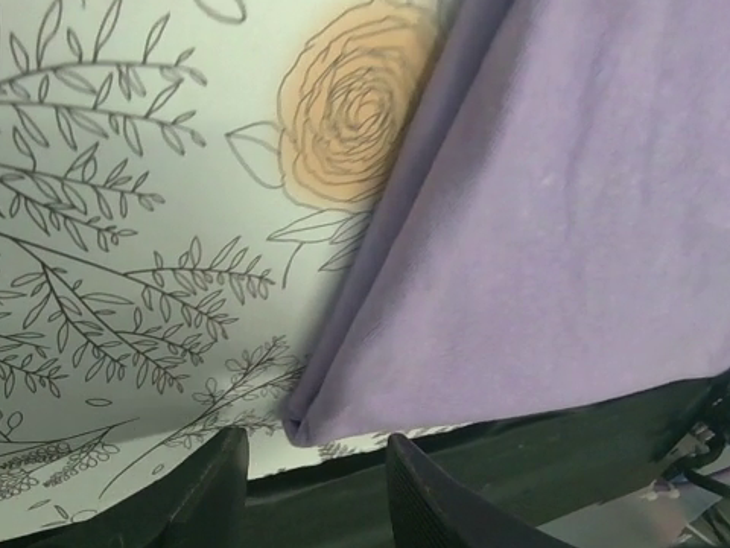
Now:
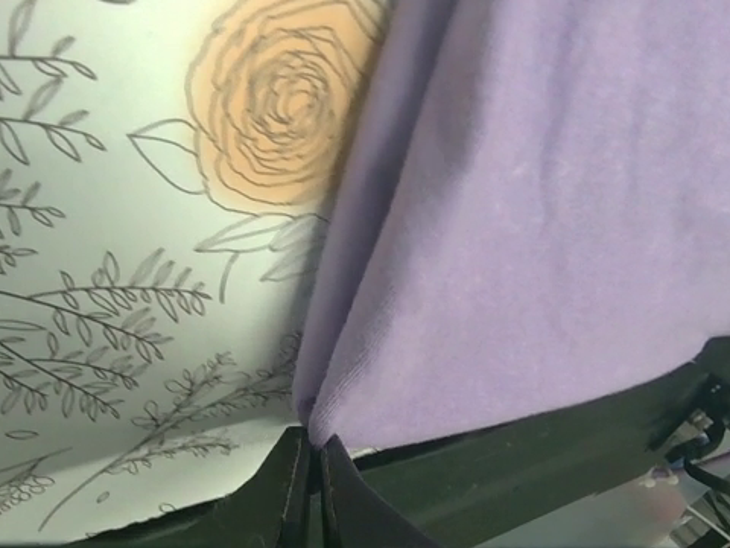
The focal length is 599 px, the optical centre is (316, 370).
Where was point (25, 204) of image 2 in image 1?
[134, 190]
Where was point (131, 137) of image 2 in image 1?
[228, 136]
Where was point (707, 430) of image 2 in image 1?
[709, 441]
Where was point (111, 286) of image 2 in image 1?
[193, 268]
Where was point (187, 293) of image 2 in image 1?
[256, 277]
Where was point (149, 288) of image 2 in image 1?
[225, 271]
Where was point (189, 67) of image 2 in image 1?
[282, 78]
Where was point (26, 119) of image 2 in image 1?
[147, 117]
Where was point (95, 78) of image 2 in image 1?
[205, 84]
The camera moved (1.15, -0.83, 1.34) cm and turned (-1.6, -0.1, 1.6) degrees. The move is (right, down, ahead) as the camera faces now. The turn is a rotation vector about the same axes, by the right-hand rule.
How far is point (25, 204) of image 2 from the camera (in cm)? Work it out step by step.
Same point in image 1: (134, 190)
Lens distortion: small
Corrected for the turn = (134, 190) rotated by (1.6, 0.1, -1.6) degrees = (128, 177)
Shift in x = 128 − 25 = 103 px
Pixels from centre = 128 − 316 = -188 px
Depth = (focal length × move right − pixels from centre × move ahead) / shift = (599 × 1.15 − (-188) × 1.34) / 103 = (688.85 − (-251.92)) / 103 = 940.77 / 103 = 9.1 cm
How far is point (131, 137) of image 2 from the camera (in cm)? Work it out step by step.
Same point in image 1: (228, 136)
Lens distortion: small
Corrected for the turn = (228, 136) rotated by (1.6, 0.1, -1.6) degrees = (221, 119)
Shift in x = 221 − 131 = 90 px
Pixels from centre = 221 − 316 = -95 px
Depth = (focal length × move right − pixels from centre × move ahead) / shift = (599 × 1.15 − (-95) × 1.34) / 90 = (688.85 − (-127.3)) / 90 = 816.15 / 90 = 9.1 cm
